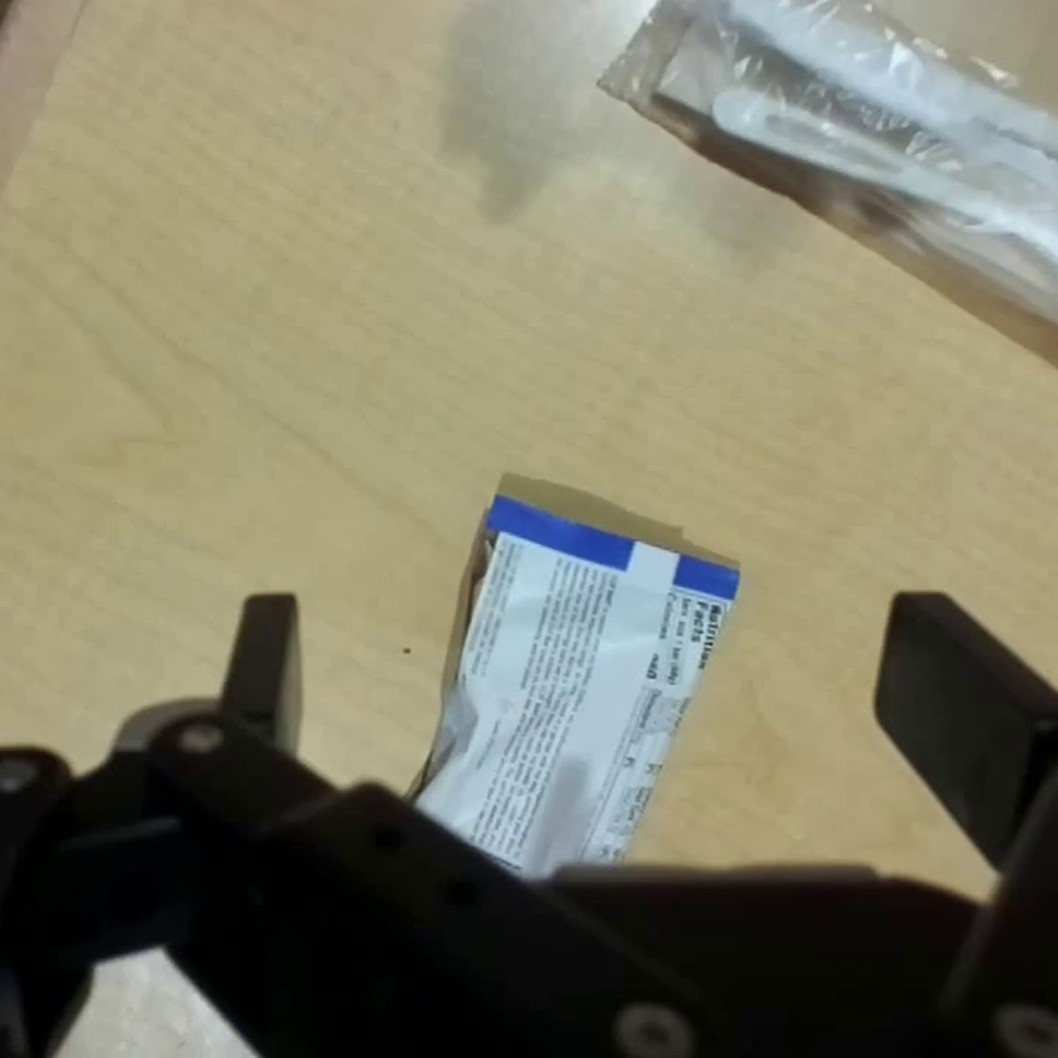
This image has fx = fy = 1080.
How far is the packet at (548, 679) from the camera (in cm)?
30.7
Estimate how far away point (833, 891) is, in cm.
9.6
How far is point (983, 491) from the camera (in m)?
0.299
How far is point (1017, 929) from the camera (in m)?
0.080
